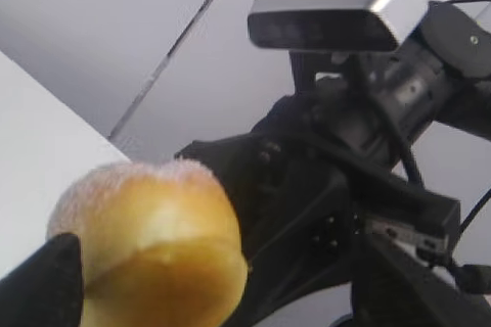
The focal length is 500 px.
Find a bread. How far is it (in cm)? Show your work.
Pixel: (152, 276)
Edge pixels: (84, 297), (244, 256)
Apparent size = √((244 - 84)² + (297 - 256)²) = 165 px
Real size ≈ 3.9 cm
Depth = focal length · real size / apparent size = 500 · 3.9 / 165 = 11.8 cm
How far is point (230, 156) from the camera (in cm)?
22.1
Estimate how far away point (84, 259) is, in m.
0.116
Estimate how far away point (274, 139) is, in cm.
20.7
